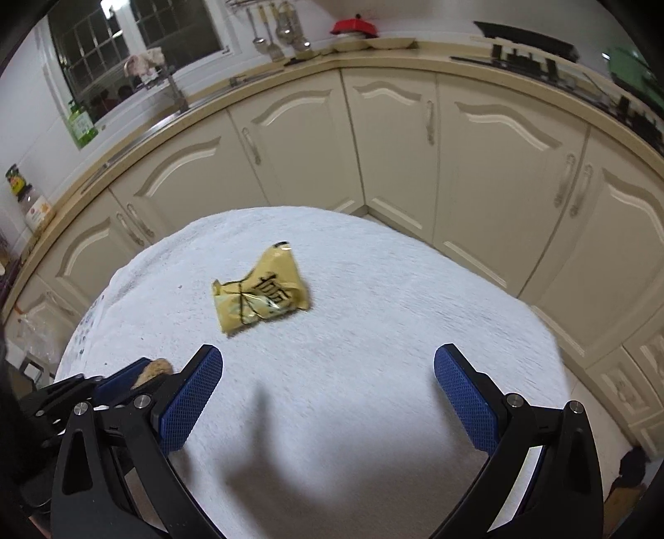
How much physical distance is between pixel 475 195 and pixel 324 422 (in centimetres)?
73.4

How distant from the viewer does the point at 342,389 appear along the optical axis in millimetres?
136

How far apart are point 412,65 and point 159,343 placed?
30.50 inches

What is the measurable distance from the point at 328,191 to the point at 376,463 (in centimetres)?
100.5

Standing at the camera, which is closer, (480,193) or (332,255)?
(332,255)

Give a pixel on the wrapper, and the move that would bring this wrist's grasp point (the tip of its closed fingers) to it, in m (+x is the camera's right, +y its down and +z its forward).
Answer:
(259, 300), offset (-0.045, -0.017, 0.038)

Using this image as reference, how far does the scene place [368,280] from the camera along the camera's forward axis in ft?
0.588

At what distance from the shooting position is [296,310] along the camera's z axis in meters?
0.177

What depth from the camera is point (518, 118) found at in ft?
1.200

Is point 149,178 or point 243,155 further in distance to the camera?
point 243,155

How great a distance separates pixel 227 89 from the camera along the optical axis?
2.465 ft

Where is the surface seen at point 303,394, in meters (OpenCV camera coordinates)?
(-0.013, 0.073, 0.139)

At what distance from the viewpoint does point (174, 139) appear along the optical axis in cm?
56.4

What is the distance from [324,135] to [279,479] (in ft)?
3.121

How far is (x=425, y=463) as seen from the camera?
0.322ft

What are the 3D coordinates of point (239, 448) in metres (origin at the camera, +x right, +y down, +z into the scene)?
(-0.053, 0.108, 0.123)

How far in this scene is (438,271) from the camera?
16.9cm

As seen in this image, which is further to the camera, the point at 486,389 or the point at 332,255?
the point at 332,255
